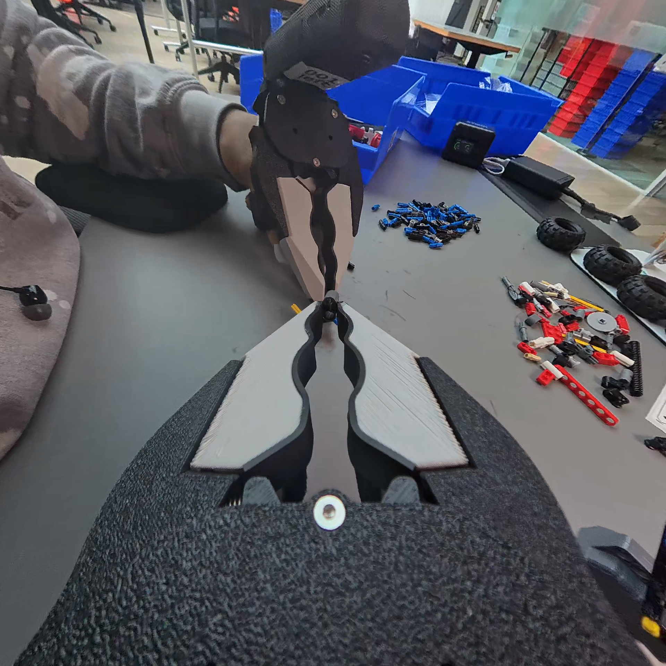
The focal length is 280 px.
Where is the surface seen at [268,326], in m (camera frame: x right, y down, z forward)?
(-0.053, -0.005, 0.227)

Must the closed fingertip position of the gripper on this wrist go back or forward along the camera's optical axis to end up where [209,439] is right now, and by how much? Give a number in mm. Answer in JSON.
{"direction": "back", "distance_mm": 84}

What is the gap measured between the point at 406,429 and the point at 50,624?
0.071m

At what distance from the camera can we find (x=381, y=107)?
56.2cm

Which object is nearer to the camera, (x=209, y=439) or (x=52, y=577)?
(x=209, y=439)

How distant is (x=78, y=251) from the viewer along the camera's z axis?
0.789ft

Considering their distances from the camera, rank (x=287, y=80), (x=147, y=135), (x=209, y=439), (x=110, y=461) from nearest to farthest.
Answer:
(x=209, y=439) < (x=110, y=461) < (x=287, y=80) < (x=147, y=135)

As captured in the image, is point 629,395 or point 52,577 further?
point 629,395

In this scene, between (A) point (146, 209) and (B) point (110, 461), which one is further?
(A) point (146, 209)

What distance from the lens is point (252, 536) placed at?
4.8 cm

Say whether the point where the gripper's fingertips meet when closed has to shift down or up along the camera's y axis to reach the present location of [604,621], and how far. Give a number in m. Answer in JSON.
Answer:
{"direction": "down", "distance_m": 0.059}

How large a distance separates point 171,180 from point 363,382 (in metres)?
0.341

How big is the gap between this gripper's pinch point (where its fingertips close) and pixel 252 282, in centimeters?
13.1

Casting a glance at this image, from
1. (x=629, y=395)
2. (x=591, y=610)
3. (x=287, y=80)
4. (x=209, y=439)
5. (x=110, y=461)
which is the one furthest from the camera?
(x=629, y=395)

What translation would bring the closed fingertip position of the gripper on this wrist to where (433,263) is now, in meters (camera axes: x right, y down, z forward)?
(0.115, -0.065, 0.166)

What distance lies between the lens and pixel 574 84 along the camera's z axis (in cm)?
370.8

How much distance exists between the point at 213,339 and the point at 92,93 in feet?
0.820

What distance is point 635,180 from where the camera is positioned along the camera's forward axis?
3.143 m

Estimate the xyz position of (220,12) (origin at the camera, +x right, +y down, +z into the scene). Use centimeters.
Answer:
(-93.7, -265.7, 231.8)

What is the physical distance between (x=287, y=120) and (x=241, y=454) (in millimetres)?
219

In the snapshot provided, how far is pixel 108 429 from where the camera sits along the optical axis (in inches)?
6.39

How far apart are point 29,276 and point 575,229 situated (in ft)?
1.887

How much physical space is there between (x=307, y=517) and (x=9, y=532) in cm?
17.5

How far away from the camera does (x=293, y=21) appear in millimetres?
163

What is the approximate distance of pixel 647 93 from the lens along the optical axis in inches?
121.66

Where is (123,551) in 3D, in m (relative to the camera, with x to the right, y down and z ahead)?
(-0.037, 0.039, 0.050)

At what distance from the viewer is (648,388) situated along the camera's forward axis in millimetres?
245
